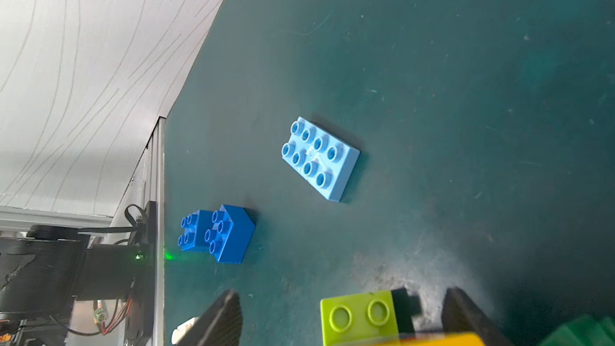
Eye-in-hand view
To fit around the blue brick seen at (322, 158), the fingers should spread 0.031 m.
